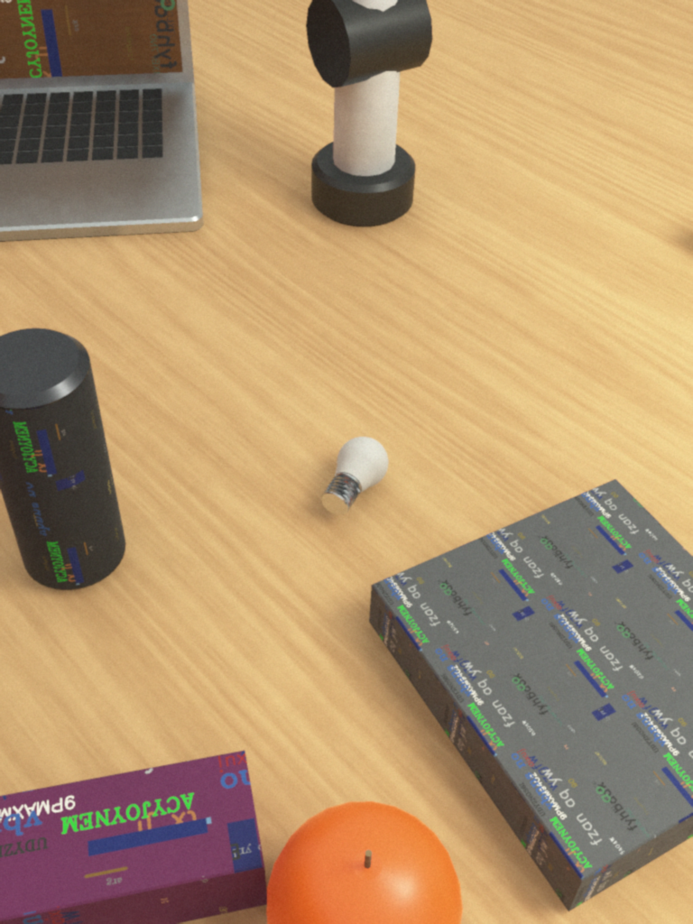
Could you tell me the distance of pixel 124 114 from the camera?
86.2cm

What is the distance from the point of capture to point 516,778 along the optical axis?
0.44 m

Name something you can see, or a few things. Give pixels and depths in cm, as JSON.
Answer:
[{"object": "bulb", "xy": [355, 473], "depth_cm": 57.4}]

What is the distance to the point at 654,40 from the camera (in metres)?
1.01

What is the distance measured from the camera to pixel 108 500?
1.698 ft

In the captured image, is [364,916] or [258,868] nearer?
[364,916]

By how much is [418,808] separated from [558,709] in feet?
0.25

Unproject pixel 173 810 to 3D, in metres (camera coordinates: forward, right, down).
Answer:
(0.421, -0.069, 0.139)

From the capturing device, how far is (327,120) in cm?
88.9

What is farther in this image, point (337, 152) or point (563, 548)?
point (337, 152)

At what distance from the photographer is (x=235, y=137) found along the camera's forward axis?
866mm

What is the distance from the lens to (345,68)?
0.69m

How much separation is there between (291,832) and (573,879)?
0.391 feet

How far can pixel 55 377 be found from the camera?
45.6 centimetres

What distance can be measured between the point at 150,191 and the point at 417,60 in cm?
21.7

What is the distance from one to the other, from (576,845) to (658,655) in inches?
4.10

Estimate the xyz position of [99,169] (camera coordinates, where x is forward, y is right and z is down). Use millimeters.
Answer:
(804, -187, -222)

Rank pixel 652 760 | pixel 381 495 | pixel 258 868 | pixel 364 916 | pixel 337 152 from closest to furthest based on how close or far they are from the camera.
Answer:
1. pixel 364 916
2. pixel 258 868
3. pixel 652 760
4. pixel 381 495
5. pixel 337 152
